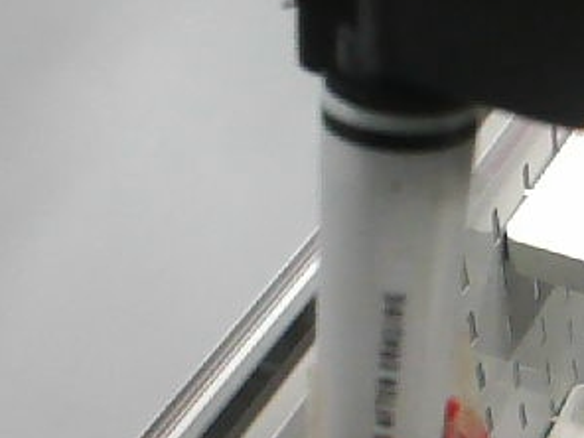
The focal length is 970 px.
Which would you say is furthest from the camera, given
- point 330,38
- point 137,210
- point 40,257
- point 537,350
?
point 537,350

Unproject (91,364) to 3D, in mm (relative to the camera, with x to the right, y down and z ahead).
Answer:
(-58, 42, 285)

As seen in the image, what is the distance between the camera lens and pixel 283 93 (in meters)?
0.33

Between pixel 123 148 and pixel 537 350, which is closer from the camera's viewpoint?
pixel 123 148

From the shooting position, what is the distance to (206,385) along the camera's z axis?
12.94 inches

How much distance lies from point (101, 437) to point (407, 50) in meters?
0.24

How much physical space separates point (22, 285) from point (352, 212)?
184 mm

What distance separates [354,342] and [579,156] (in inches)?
20.25

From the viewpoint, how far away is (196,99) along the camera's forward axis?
0.30m

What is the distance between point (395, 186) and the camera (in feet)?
0.29

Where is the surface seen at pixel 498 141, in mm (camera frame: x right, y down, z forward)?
(102, -39, 479)

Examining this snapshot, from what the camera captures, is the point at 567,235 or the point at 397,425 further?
the point at 567,235

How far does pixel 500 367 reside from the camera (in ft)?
1.88

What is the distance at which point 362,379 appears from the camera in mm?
99

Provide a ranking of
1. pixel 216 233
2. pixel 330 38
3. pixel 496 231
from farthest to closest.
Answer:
pixel 496 231 → pixel 216 233 → pixel 330 38

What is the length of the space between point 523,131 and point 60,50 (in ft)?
1.05

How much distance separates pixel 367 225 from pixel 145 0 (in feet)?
0.65

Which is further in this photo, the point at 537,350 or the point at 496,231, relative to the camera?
the point at 537,350

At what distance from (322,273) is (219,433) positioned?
26.6 centimetres

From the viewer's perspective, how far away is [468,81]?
0.258 ft

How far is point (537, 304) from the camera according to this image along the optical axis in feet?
1.97

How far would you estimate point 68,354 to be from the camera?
0.28 meters

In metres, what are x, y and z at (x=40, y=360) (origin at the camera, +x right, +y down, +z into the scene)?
(-0.068, 0.038, 0.269)
